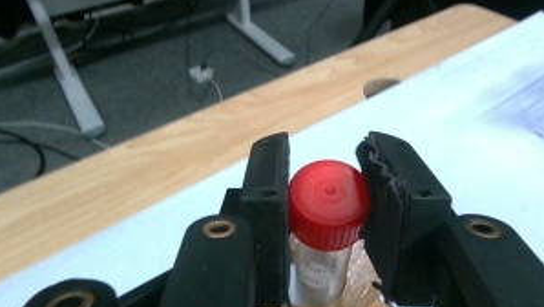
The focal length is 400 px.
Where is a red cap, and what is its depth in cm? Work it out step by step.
Location: (329, 194)
Opposite edges: (328, 161), (328, 249)
Size in the image = 249 − 161 = 88 px
Real size ≈ 2.0 cm
Depth = focal length × real size ÷ size in the image = 400 × 2.0 ÷ 88 = 9.1 cm
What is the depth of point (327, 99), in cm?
38.2
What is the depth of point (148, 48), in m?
1.648
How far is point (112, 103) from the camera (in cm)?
137.4
